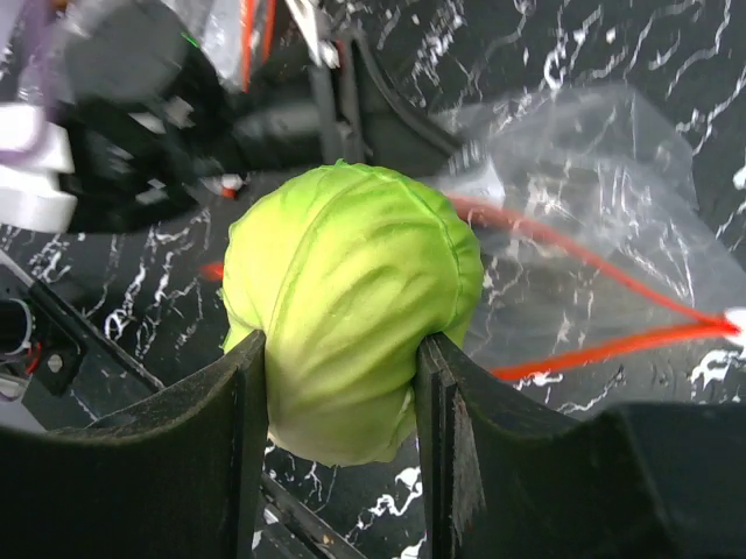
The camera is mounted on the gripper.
How far is the ball at (x=350, y=291) from where the picture was taken? Tell me briefly.
4.6in from the camera.
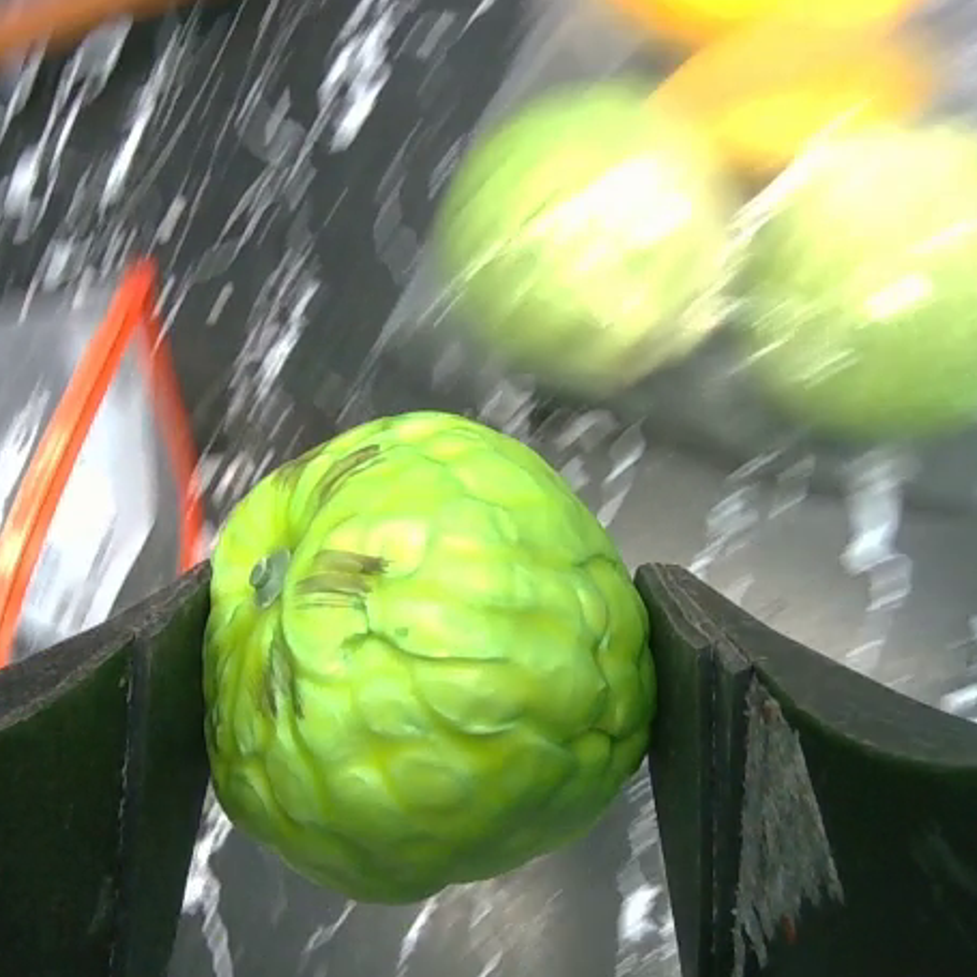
How far is the bumpy green ball at (x=428, y=681) from where the picture was taken? Tell me briefly.
4.0in from the camera.
